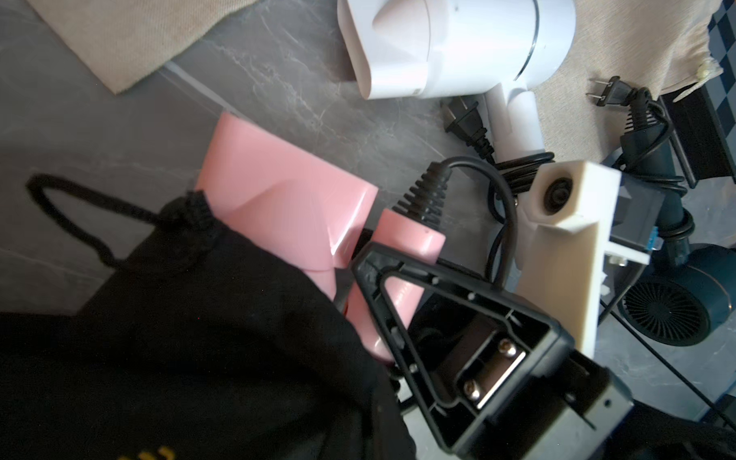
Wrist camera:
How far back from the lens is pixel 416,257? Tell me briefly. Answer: The estimated depth of pixel 416,257 from the camera is 11.6 cm.
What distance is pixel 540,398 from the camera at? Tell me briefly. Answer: From the viewpoint of this photo, pixel 540,398 is 10.5 cm away.
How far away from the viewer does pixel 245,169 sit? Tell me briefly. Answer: Pixel 245,169 appears at a camera distance of 11.1 cm.
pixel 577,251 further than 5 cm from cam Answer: Yep.
